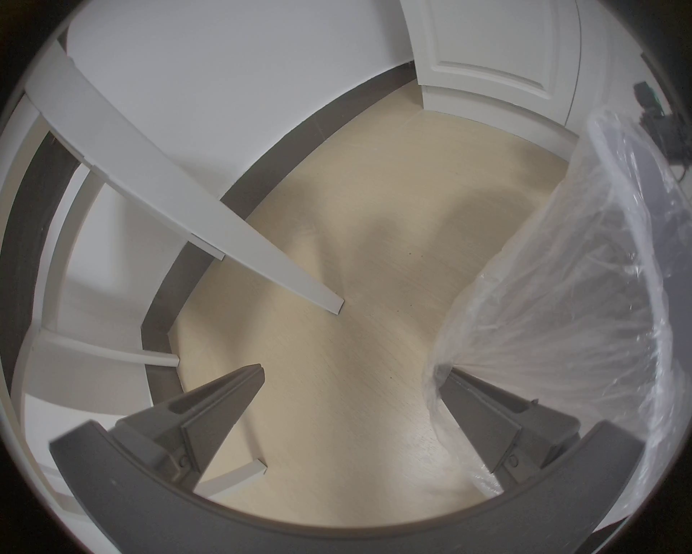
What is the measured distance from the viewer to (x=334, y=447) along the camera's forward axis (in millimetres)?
213

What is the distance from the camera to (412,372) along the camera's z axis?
22.6 cm

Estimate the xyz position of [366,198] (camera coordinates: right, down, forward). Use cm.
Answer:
(4.3, -16.3, 36.4)

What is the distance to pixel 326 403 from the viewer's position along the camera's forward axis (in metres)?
0.243

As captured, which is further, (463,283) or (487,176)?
(487,176)

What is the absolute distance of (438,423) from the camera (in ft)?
0.616

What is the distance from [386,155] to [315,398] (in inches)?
20.44

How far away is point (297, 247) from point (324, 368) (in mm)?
235

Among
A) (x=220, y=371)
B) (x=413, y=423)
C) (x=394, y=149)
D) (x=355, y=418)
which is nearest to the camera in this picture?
(x=413, y=423)

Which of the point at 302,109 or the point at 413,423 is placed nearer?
the point at 413,423

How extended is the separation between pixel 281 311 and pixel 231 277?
19.3cm

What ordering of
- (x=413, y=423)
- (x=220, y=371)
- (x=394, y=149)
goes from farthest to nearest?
1. (x=394, y=149)
2. (x=220, y=371)
3. (x=413, y=423)

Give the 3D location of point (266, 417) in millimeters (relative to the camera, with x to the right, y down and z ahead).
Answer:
(-137, 241, 259)

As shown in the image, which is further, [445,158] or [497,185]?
[445,158]

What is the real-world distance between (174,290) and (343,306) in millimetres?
491

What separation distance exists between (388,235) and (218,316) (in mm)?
412

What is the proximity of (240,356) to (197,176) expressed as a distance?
417 millimetres

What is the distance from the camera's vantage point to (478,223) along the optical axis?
269 mm

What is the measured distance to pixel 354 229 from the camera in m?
0.343

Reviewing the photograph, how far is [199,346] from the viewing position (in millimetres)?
369

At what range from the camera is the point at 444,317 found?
0.784 ft

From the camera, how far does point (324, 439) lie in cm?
22.2

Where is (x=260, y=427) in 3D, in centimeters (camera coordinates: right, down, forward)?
(-15.1, 26.4, 25.5)
